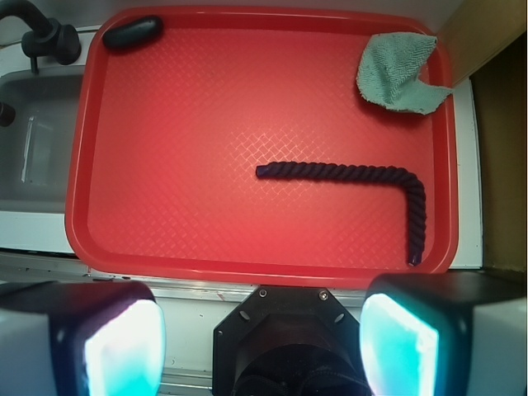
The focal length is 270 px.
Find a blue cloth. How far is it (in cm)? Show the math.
Location: (396, 69)
Edge pixels: (401, 111), (410, 32)
Apparent span = √((410 - 401)² + (111 - 32)²) = 80 px
Physical span ≈ 8.2 cm
Distance = focal length · physical span / apparent span = 270 · 8.2 / 80 = 27.7 cm
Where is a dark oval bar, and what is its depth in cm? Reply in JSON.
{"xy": [133, 34], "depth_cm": 29.7}
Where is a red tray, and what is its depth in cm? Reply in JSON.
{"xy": [182, 165], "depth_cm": 29.5}
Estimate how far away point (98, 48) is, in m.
0.302
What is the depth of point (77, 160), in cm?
28.4
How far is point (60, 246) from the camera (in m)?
0.291
